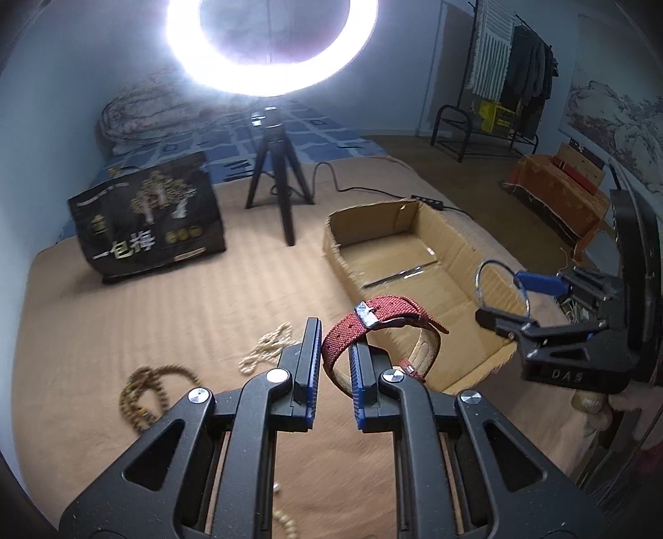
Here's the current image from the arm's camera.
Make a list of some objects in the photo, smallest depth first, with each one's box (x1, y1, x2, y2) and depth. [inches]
- black snack bag: [69, 153, 226, 282]; 11.7 in
- black tripod: [245, 107, 315, 246]; 12.9 in
- cardboard box: [324, 201, 524, 394]; 15.1 in

